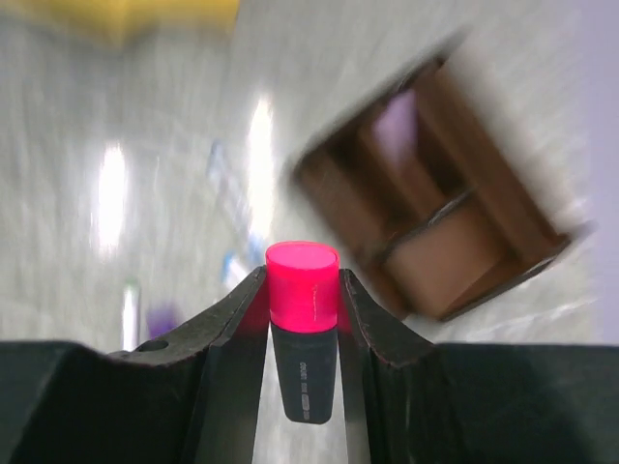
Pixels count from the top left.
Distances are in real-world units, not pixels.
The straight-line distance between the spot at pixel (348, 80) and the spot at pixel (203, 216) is 8.7 inches.
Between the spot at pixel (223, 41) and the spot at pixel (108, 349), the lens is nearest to the spot at pixel (108, 349).
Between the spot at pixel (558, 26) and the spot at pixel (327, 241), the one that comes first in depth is the spot at pixel (327, 241).
